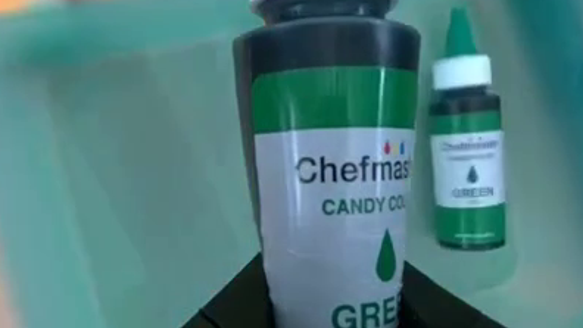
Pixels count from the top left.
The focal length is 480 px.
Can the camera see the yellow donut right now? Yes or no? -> No
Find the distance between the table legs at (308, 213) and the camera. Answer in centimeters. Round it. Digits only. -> Not visible
How far away does the spot at pixel (124, 11) sit from the point where this was shot? Answer in centimeters. Round it. Digits only. -> 24
If I drew a straight line from the spot at pixel (122, 36) to the spot at pixel (577, 68), how long would it be? Answer in centimeters. Round it. Digits only. -> 21
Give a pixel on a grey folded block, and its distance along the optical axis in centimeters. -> No grey folded block in this image
Where in the image can you see a green food-colour bottle? -> (331, 152)
